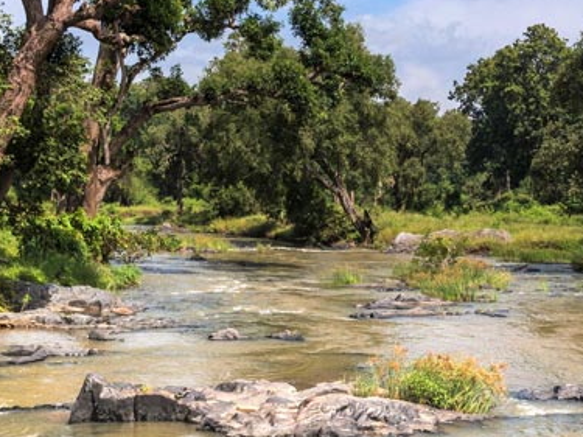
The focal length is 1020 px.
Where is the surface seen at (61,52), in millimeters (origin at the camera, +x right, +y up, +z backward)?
(-5812, 4203, -25734)

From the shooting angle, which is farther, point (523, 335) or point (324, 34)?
point (324, 34)

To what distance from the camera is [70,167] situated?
77.2ft

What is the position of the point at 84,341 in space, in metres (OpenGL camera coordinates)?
(-4.19, -2.49, -20.68)

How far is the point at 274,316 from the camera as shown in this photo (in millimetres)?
25091

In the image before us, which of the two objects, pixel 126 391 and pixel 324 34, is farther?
pixel 324 34

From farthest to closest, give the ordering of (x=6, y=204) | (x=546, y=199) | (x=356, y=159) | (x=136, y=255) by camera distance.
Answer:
(x=546, y=199) > (x=356, y=159) > (x=136, y=255) > (x=6, y=204)

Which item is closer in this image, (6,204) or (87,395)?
(87,395)

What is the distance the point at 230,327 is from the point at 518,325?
666 cm

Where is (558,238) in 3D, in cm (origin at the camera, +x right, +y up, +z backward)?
(1279, -97, -4850)

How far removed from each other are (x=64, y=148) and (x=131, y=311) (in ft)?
15.5

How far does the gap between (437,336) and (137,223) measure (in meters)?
59.4

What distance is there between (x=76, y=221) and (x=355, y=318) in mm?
10693

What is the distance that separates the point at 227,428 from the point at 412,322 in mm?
11921

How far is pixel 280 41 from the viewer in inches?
1302

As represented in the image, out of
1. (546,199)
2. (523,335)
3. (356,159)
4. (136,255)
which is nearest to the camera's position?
(523,335)

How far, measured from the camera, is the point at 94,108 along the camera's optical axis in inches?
984

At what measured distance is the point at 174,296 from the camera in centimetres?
3012

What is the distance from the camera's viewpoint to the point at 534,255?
148ft

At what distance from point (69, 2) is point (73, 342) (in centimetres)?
735

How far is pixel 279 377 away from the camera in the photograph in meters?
16.4

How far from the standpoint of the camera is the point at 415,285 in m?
31.5

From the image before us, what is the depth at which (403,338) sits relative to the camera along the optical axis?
69.7 ft
